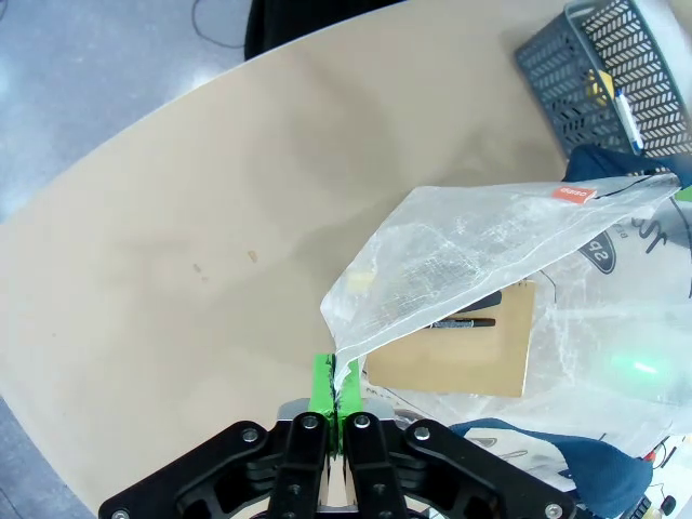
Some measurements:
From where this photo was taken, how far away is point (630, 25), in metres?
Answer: 0.245 metres
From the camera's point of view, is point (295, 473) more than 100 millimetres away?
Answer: no
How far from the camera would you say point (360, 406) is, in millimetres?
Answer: 117 millimetres
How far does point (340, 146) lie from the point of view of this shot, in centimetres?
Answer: 40.5 centimetres
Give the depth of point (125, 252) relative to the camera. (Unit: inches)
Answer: 14.3 inches
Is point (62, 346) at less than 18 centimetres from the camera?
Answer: no
